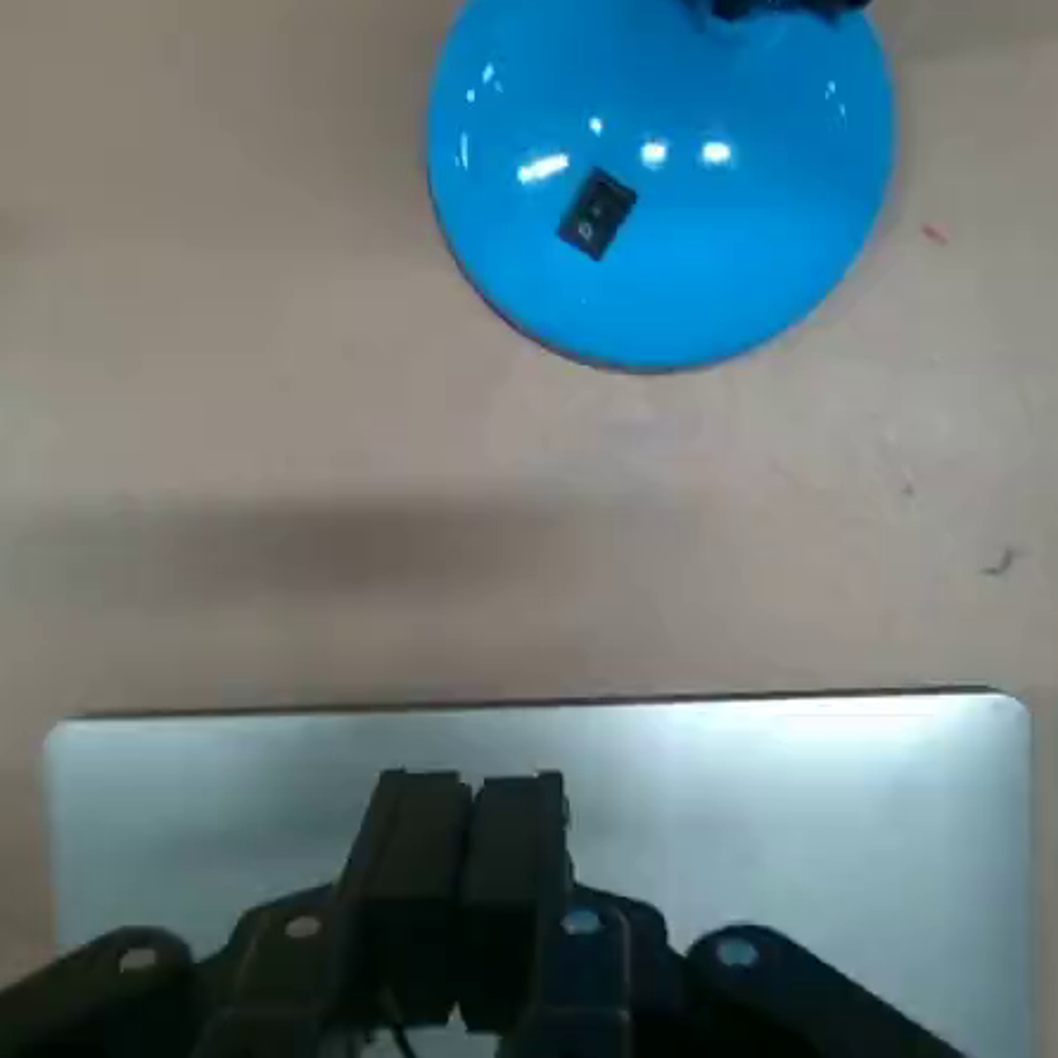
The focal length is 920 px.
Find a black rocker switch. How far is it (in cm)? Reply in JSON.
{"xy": [591, 214], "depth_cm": 25.1}
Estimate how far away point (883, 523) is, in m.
0.28
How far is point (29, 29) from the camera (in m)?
0.29
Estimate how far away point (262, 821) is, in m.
0.29
